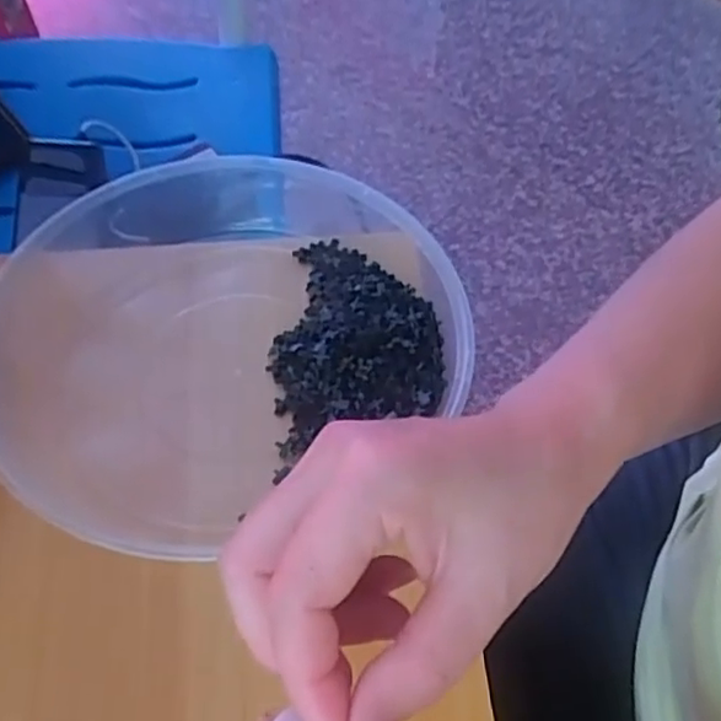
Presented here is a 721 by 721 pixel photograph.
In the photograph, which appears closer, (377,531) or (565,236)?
(377,531)

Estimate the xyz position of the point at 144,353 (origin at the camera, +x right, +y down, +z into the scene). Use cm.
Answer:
(-11.5, -0.3, 41.0)

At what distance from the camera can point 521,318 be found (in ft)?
3.689

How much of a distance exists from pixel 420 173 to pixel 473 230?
0.199 meters

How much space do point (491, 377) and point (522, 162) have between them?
0.574m

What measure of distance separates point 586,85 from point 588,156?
34.8 centimetres

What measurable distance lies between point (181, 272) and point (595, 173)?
116.6 cm

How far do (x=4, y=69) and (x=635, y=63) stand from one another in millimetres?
1570

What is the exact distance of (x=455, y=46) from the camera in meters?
1.873

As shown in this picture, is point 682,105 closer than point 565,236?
No

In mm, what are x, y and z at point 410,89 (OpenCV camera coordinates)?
(111, -587, 1682)

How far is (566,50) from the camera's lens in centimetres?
188.2

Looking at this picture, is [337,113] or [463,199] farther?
[337,113]

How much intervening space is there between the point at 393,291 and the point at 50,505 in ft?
0.661

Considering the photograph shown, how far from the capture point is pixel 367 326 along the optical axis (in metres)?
0.399

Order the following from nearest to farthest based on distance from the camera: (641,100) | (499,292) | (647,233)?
(499,292) < (647,233) < (641,100)

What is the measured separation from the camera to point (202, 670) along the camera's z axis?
1.021ft

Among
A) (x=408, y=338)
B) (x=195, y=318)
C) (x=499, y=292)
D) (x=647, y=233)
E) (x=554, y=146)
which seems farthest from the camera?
(x=554, y=146)

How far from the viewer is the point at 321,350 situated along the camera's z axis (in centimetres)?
40.0

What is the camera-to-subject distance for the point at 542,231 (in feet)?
4.173

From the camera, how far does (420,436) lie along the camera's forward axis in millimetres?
205

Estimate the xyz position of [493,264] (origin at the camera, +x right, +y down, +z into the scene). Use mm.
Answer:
(210, -151, 1196)

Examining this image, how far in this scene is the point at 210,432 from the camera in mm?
382
